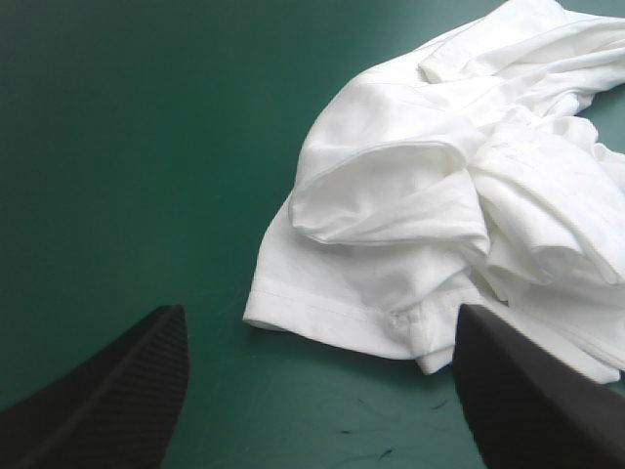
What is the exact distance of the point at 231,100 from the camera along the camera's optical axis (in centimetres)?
38.0

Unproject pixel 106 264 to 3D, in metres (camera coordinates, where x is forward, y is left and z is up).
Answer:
(0.280, 0.118, -0.030)

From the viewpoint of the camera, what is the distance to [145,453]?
9.7 centimetres

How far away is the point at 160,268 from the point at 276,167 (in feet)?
0.339

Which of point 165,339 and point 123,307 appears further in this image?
point 123,307

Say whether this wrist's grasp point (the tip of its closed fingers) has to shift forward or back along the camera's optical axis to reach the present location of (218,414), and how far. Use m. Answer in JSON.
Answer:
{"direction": "forward", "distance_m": 0.099}

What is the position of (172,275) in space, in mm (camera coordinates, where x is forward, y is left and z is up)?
(274, 79, -36)

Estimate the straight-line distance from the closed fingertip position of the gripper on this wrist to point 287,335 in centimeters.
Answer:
12.8

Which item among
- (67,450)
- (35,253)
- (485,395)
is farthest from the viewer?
(35,253)

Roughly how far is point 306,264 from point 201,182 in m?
0.109

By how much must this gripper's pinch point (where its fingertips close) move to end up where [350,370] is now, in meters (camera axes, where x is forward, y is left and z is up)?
(0.111, -0.017, -0.044)

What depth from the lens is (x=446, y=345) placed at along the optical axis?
0.220 meters

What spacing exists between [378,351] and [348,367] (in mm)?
17

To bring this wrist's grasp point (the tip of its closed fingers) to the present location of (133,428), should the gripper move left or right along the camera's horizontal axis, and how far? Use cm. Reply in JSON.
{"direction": "left", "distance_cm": 3.5}

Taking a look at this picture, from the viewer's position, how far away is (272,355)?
239 mm

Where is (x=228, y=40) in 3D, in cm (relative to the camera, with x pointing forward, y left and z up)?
(43.5, 7.5, 15.4)

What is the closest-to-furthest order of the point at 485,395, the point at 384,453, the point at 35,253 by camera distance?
the point at 485,395
the point at 384,453
the point at 35,253

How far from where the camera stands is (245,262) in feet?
0.913

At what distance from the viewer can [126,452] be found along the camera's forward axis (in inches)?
3.47

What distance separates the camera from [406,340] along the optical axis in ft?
0.737

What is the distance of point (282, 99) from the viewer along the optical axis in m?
0.379

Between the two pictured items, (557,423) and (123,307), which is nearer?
(557,423)

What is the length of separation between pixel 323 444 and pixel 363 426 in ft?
0.063

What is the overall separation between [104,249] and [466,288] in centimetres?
20.5

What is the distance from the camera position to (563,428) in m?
0.072

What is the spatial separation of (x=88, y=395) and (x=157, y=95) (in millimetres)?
343
